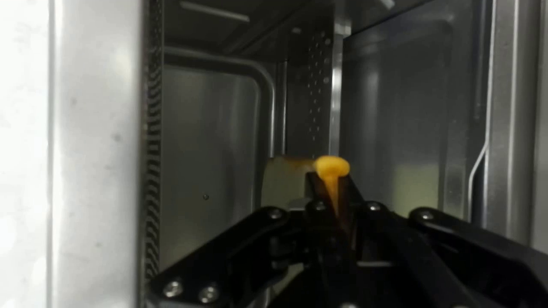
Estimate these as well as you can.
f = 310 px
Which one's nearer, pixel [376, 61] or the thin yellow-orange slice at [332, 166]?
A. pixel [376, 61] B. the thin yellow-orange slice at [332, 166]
B. the thin yellow-orange slice at [332, 166]
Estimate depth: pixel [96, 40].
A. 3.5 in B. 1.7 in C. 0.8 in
A. 3.5 in
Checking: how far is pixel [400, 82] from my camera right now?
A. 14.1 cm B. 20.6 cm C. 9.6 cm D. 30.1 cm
B. 20.6 cm
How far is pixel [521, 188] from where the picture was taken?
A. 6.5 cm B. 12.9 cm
B. 12.9 cm
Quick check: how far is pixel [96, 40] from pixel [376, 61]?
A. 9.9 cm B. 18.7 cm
B. 18.7 cm
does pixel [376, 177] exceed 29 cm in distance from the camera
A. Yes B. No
B. No
